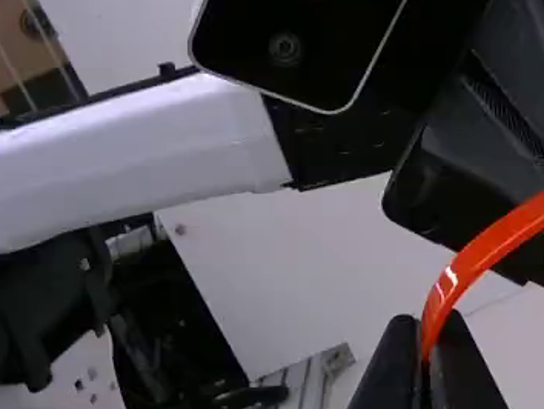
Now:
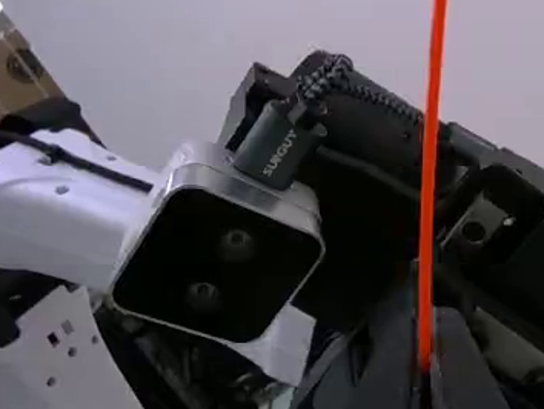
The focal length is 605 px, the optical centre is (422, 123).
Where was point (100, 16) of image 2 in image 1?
[133, 17]
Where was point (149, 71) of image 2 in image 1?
hidden
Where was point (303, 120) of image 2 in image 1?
moved
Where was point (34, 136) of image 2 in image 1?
moved
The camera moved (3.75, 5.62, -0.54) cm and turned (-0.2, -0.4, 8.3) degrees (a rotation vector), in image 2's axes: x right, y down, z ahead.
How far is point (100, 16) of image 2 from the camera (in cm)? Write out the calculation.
Match in image 1: (133, 17)
Lens distortion: small
With the camera's turn undone = (133, 17) rotated by (0.2, 0.4, -8.3) degrees = (126, 58)
Parallax in y = 58 − 16 = 42 px
Pixels from centre = 58 − 123 = -65 px
Depth = (focal length × move down − pixels from centre × move ahead) / parallax = (605 × 5.62 − (-65) × (-0.54)) / 42 = (3400.1 − 35.1) / 42 = 3365 / 42 = 80.1 cm
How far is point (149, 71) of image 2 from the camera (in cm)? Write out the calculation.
Match in image 1: hidden, so can't triangulate
Estimated depth ≈ 81.9 cm
